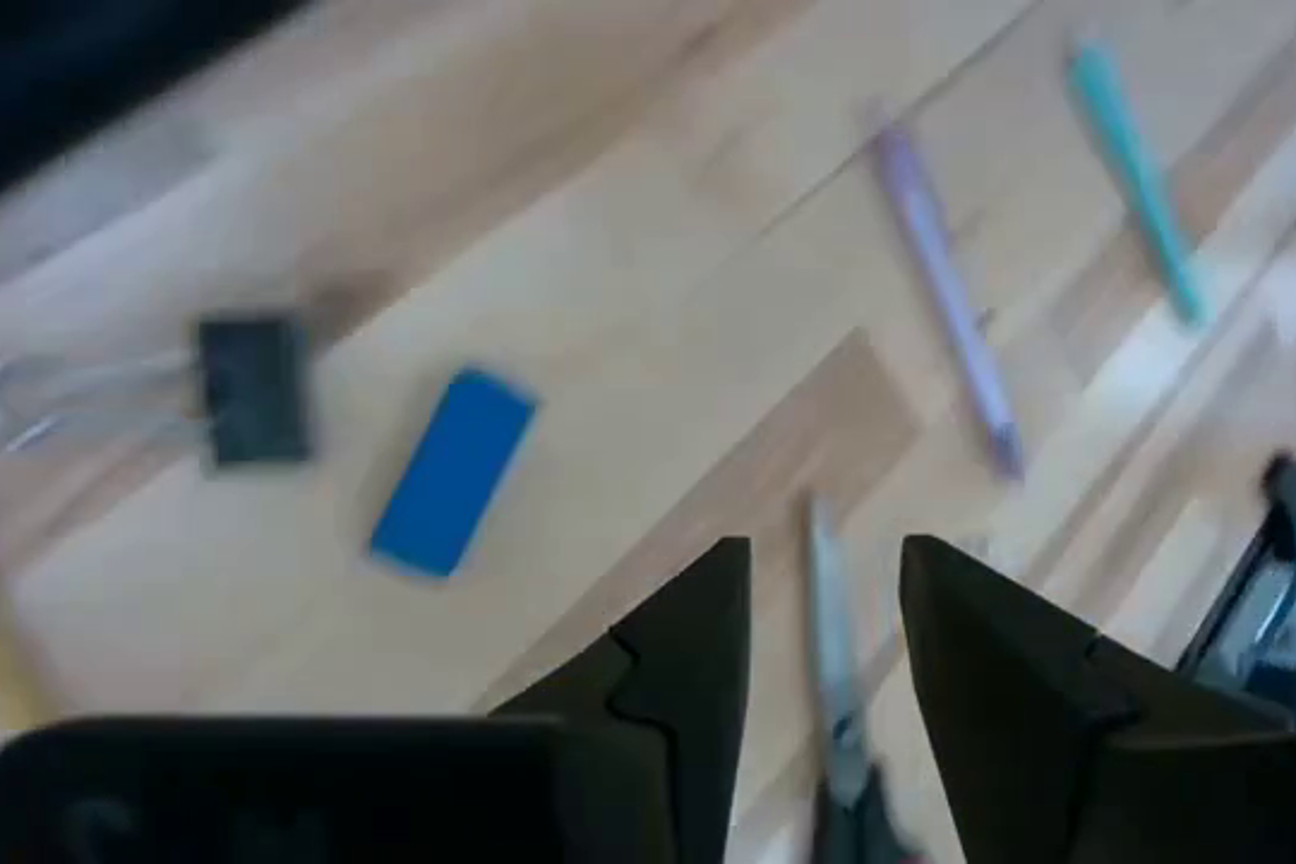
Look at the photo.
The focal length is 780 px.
Suppose the blue eraser and the black clip swapped positions. From the camera's view, which side of the blue eraser would the black clip sit on, left or right? Answer: Right
After rotating the image 180 degrees, would the teal pen at <1134, 150> be shown higher than the blue eraser? Answer: No
Suppose the purple pen at <946, 298> and the blue eraser were shifted, keeping their distances from the camera, so it looked straight through both. Which would be at the back, the blue eraser or the purple pen at <946, 298>? Answer: The purple pen
If the items were numbered upward starting from the bottom of the picture, which of the black clip or the teal pen at <1134, 150> gets the smaller number? Answer: The black clip
Assuming the lens faces south, is the blue eraser west or east of the purple pen at <946, 298>? Answer: East
Split the photo with one vertical cut so the purple pen at <946, 298> and the black clip land in different parts: is the black clip in the right or left part? Answer: Left
